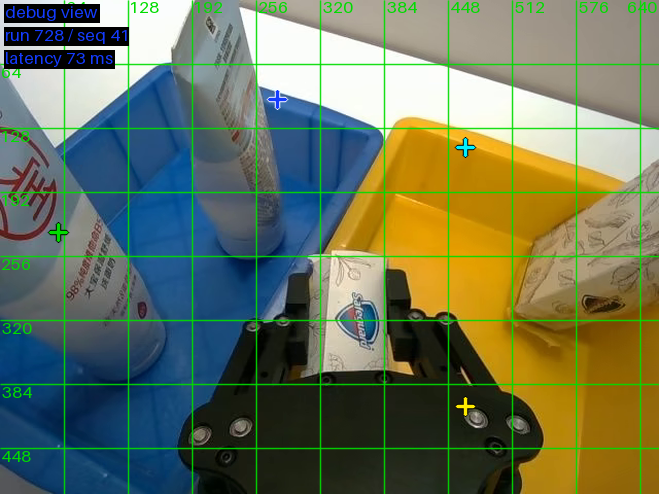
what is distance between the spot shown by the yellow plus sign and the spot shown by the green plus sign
~147 millimeters

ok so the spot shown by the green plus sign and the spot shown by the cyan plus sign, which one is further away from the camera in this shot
That's the spot shown by the cyan plus sign.

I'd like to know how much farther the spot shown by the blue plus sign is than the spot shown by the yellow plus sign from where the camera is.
Around 161 millimeters deeper.

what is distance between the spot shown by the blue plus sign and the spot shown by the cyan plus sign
128 millimeters

